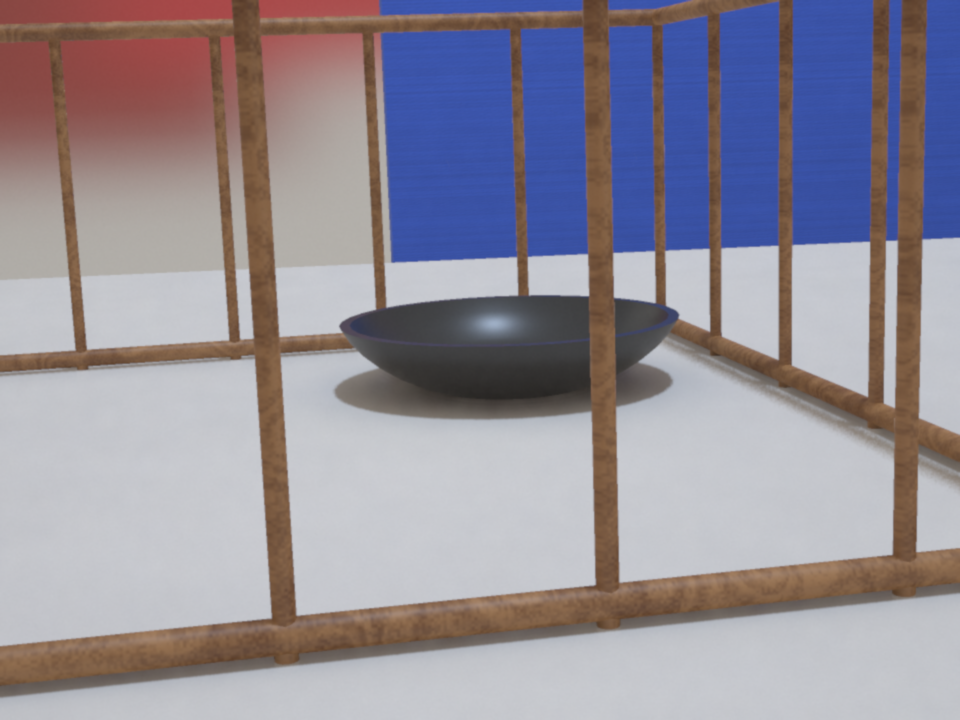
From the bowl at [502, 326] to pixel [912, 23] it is 24.2 cm.
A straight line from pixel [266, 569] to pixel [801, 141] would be 115.3 cm long.
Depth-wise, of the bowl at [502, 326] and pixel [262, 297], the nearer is pixel [262, 297].
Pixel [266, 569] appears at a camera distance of 24.5 cm.
